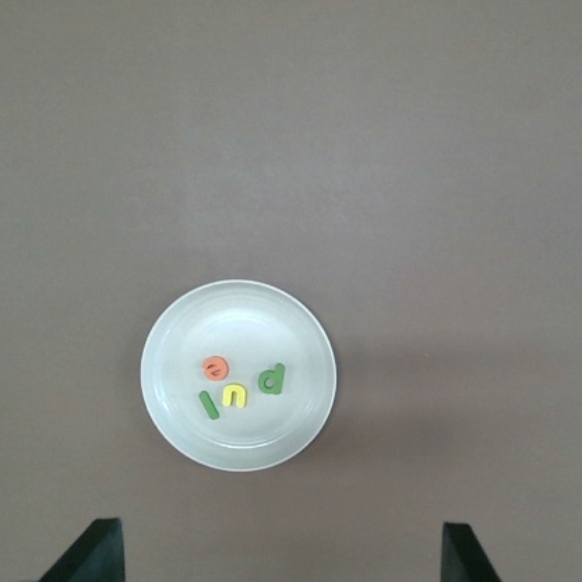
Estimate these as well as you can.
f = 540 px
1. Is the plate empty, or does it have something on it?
It has something on it.
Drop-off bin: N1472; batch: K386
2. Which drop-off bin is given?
N1472
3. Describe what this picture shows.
A round, pale plate holding a few small colourful letters sits on a plain brownish-grey surface, with two dark gripper fingers at the bottom edge.
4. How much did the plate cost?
Can't tell from the photo.
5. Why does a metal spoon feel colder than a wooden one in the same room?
Metal conducts heat away from your hand faster than wood does.
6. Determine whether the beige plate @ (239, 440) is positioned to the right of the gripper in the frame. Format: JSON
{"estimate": false}
